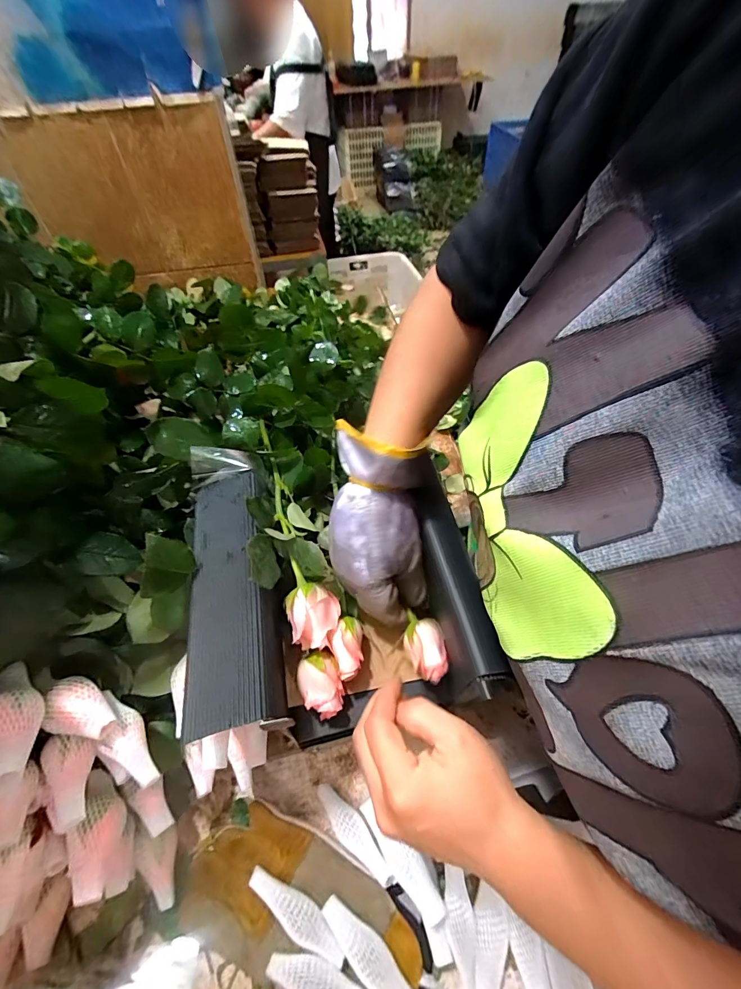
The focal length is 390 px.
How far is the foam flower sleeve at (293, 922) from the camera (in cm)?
31.8
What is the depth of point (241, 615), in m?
0.309
